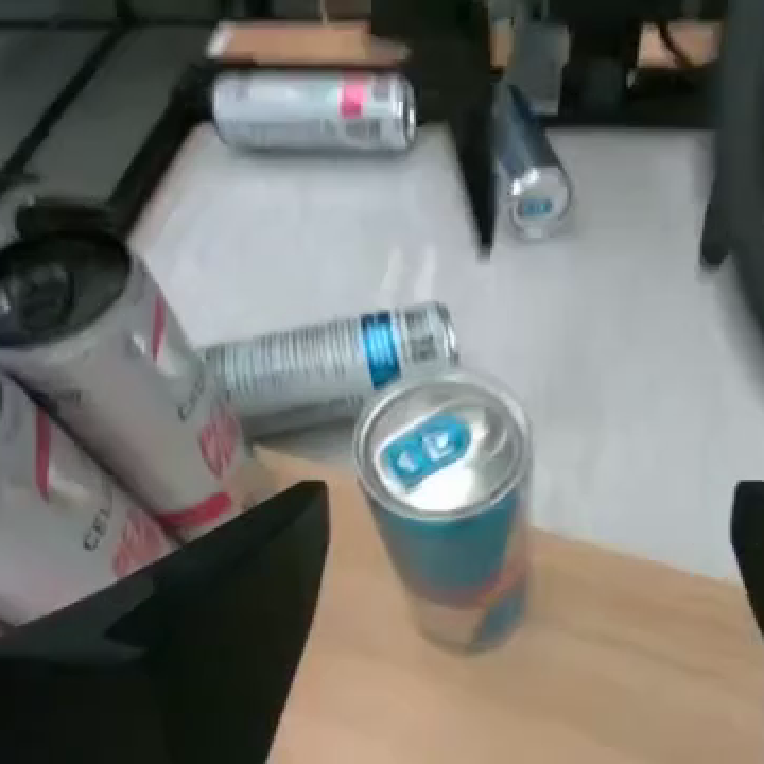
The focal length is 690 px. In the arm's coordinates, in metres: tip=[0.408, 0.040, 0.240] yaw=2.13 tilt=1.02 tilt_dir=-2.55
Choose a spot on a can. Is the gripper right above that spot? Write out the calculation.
Can: at (444, 433)
Going straight down, the gripper lands: below the picture
Gap right in the picture ≈ -0.019 m
Gap up in the picture ≈ 0.057 m
Picture right, in the arm's axes = (cos(yaw), sin(yaw)) = (cos(2.13), sin(2.13)) = (-0.531, 0.848)
Picture up, in the arm's axes = (-sin(yaw), cos(yaw)) = (-0.848, -0.531)
Move = gap right · picture right + gap up · picture up = -0.019 · (-0.531, 0.848) + 0.057 · (-0.848, -0.531) = (-0.038, -0.046) m
New position = tip + move = (0.408, 0.040) + (-0.038, -0.046) = (0.370, -0.006) m
Distance to move = √((-0.038)² + (-0.046)²) = 0.060 m
Lined up (within 0.02 m)? 0.060 ≥ 0.02, so no
